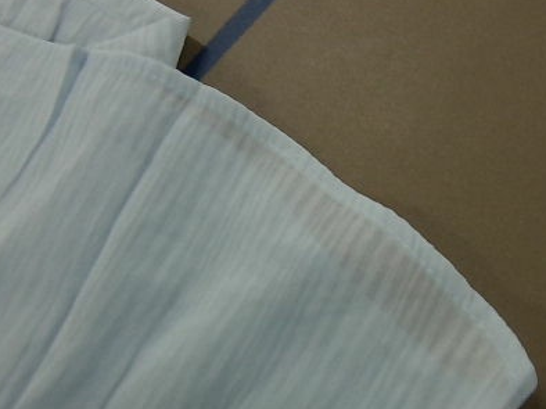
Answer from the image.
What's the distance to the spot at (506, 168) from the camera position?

I'd say 19.4 cm.

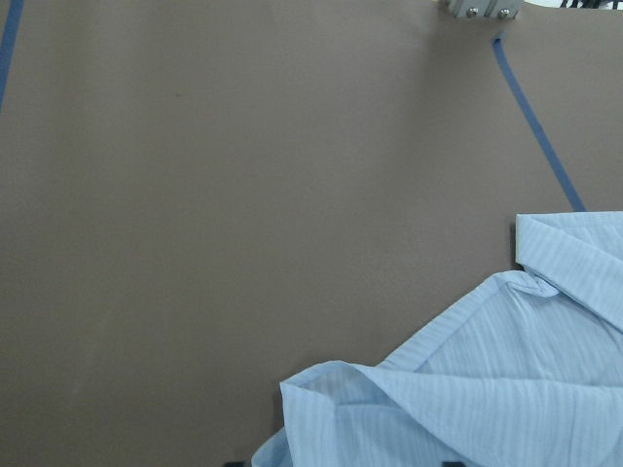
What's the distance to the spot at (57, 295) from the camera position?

I'd say 24.4 cm.

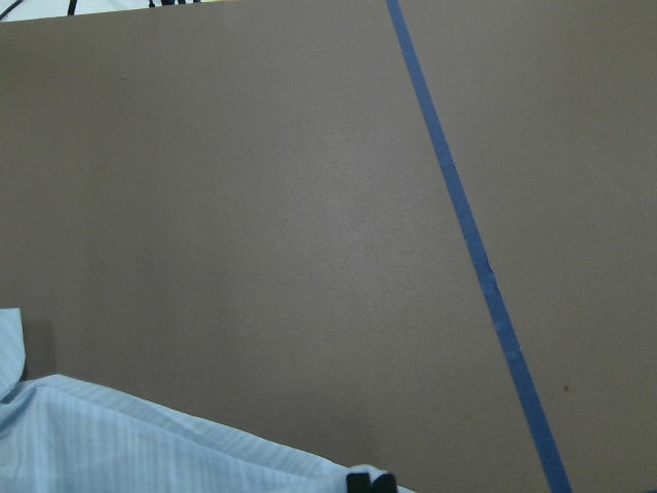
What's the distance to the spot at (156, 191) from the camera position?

I'd say 30.2 cm.

